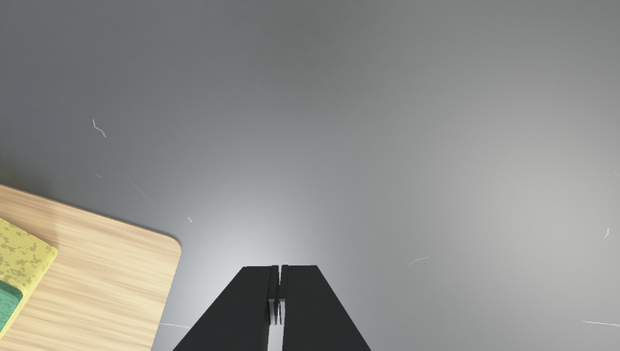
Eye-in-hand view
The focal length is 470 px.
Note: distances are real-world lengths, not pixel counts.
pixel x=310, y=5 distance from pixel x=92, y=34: 9.2 centimetres.
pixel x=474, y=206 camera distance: 23.5 centimetres.
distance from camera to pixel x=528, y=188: 23.0 centimetres.
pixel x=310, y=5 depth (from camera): 19.2 centimetres.
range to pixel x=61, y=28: 19.7 centimetres.
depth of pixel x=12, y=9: 19.3 centimetres.
